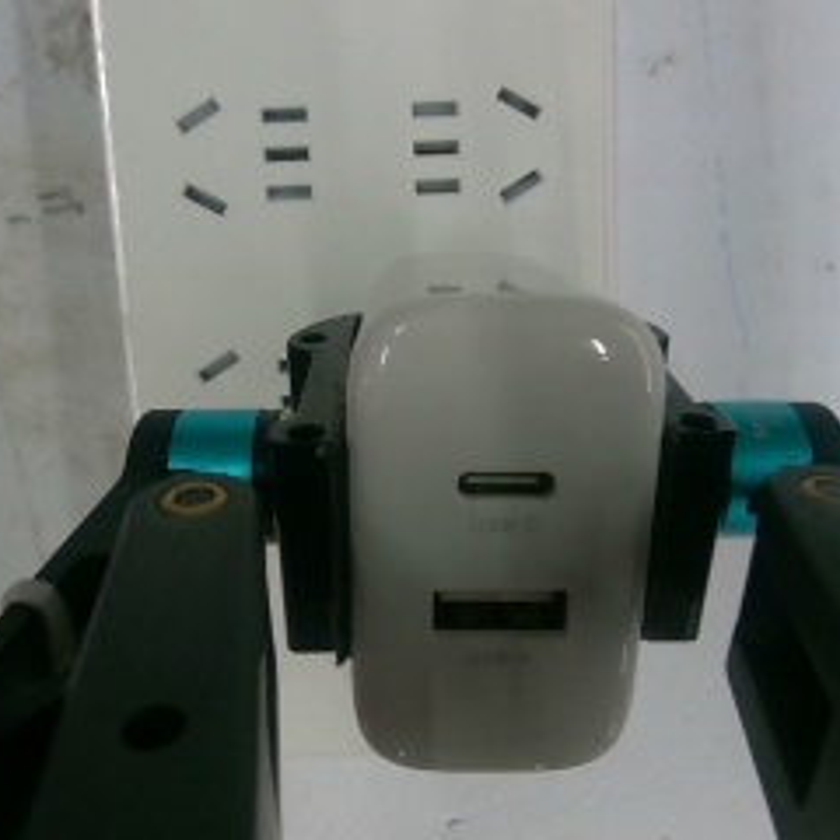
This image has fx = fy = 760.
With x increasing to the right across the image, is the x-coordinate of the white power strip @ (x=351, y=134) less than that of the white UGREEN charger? yes
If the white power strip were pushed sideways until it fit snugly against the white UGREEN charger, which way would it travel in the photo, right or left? right
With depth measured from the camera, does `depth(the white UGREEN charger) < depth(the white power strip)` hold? yes
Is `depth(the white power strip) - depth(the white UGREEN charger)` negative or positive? positive
